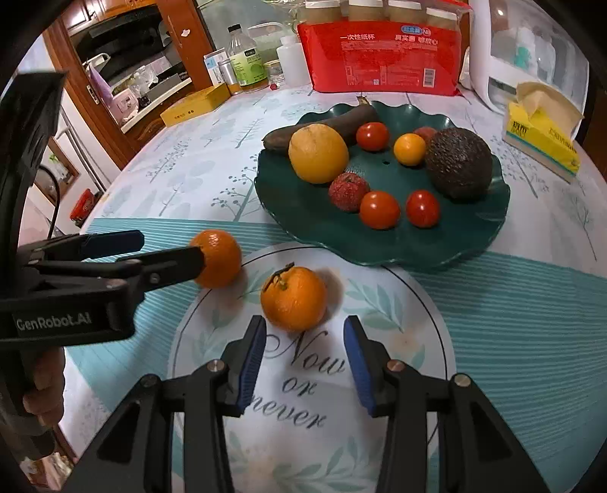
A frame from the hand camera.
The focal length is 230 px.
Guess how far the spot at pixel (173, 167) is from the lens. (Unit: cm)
31.0
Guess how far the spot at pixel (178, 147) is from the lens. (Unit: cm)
35.5
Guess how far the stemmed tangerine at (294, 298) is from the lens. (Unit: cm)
12.3
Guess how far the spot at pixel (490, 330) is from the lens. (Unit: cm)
11.2
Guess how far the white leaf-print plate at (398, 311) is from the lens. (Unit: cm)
13.6
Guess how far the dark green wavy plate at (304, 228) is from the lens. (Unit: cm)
16.2
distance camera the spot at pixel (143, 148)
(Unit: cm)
44.4
